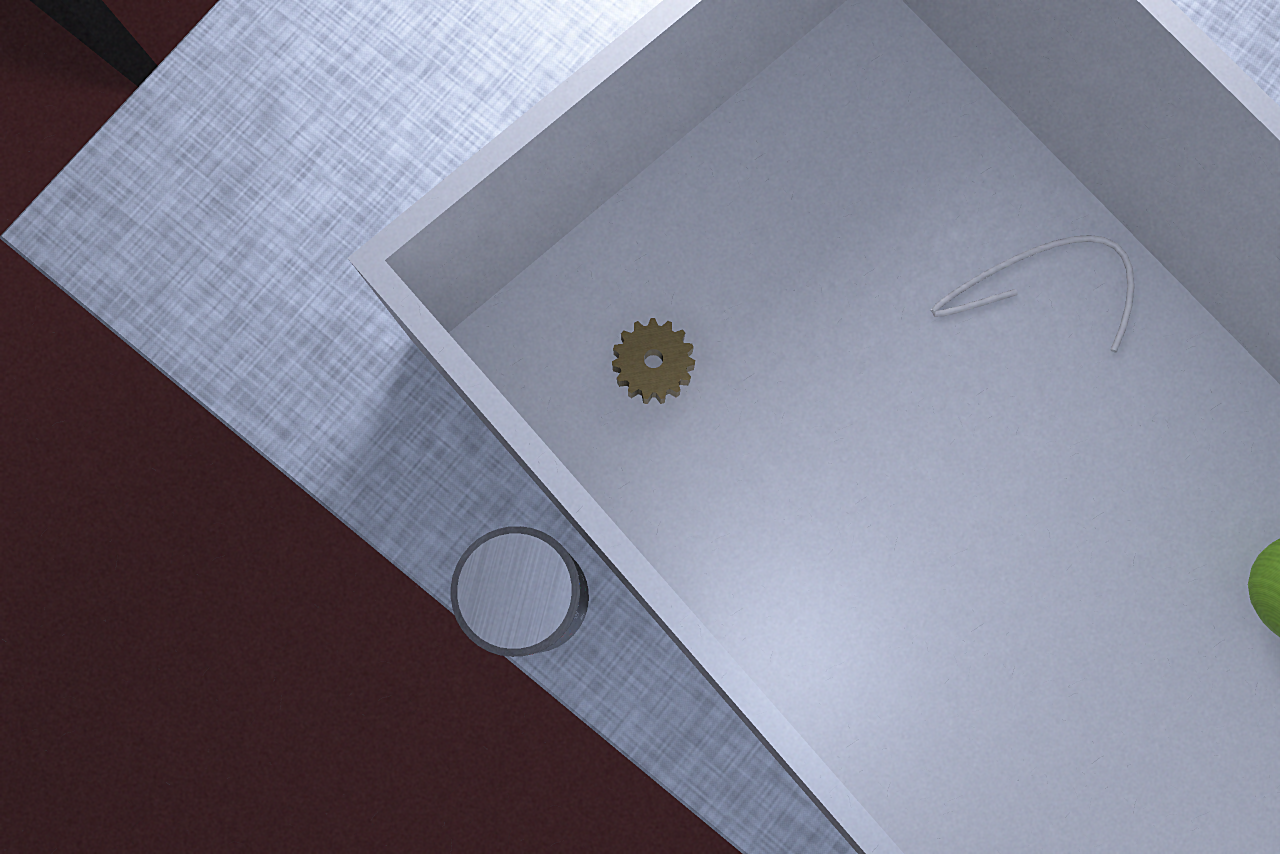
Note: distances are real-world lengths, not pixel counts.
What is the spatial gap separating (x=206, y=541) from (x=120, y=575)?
0.402 feet

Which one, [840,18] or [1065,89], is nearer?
[1065,89]

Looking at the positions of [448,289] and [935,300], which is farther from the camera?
[935,300]

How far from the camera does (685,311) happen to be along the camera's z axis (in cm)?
76.5

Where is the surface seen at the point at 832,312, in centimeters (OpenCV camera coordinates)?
(12.1, -7.2, 76.5)

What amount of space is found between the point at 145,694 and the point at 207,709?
86 millimetres

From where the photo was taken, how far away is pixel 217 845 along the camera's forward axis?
1596 mm

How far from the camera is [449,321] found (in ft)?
2.44

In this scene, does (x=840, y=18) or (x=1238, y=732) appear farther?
(x=840, y=18)

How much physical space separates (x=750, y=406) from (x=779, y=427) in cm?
2.2

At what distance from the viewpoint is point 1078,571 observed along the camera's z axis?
739 millimetres

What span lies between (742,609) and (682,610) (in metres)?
0.17

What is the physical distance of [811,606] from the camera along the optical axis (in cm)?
73.5

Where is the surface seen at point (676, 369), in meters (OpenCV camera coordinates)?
(0.022, -0.035, 0.742)

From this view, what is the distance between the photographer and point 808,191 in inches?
30.63

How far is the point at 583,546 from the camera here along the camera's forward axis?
0.74 metres

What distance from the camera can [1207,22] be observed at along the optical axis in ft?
2.63
